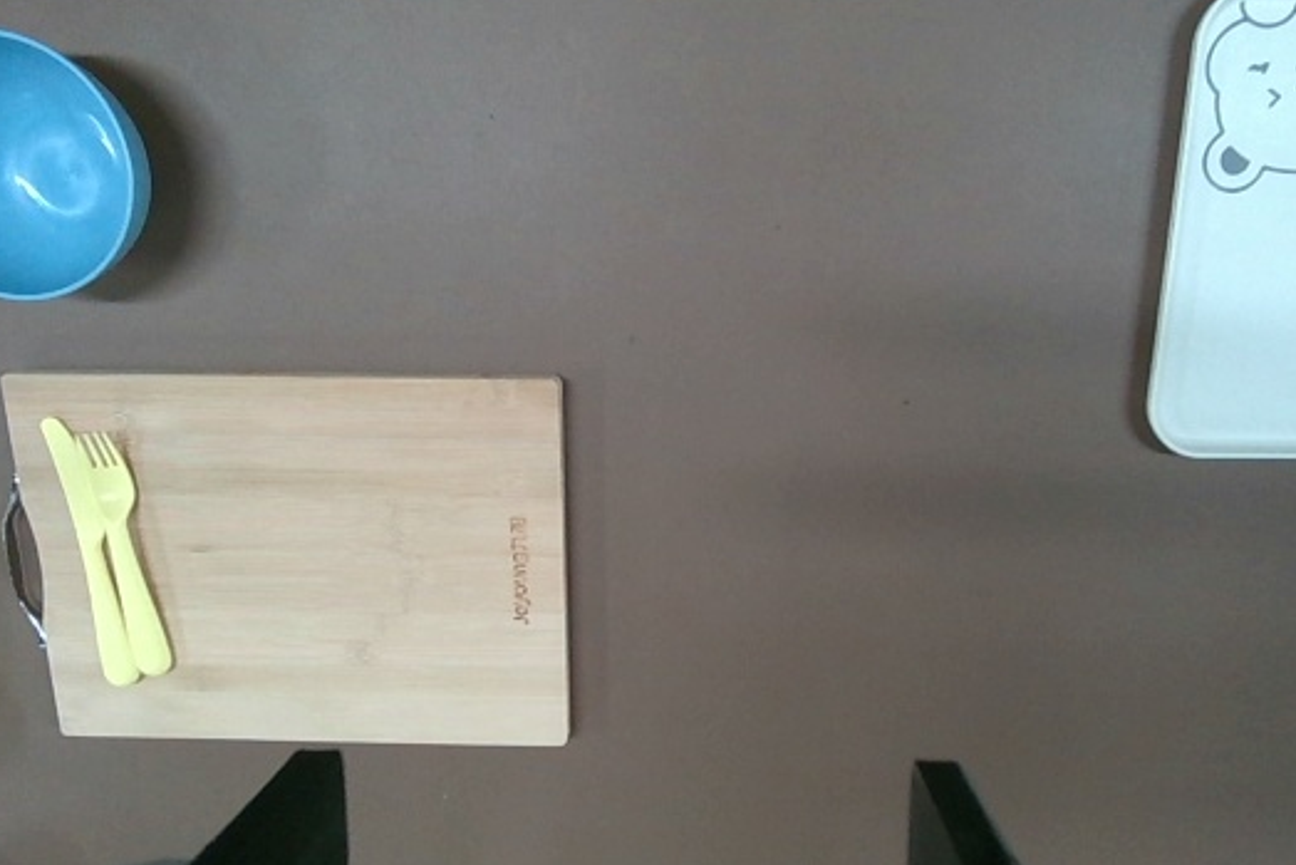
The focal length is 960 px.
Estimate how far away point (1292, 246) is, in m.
0.550
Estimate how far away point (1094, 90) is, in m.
0.532
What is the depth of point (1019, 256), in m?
0.555
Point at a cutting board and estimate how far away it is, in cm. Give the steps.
Position in the image: (353, 536)
Opposite edges: (38, 555), (563, 562)
Size in the image = √((563 - 38)² + (562 - 555)²) = 525 px
Real size ≈ 32.5 cm
Depth = focal length × real size / size in the image = 960 × 32.5 / 525 = 59.4 cm
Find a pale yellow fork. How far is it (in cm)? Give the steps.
Position in the image: (112, 477)
Opposite edges: (98, 432), (160, 673)
Size in the image = √((160 - 98)² + (673 - 432)²) = 249 px
Real size ≈ 15.4 cm
Depth = focal length × real size / size in the image = 960 × 15.4 / 249 = 59.4 cm
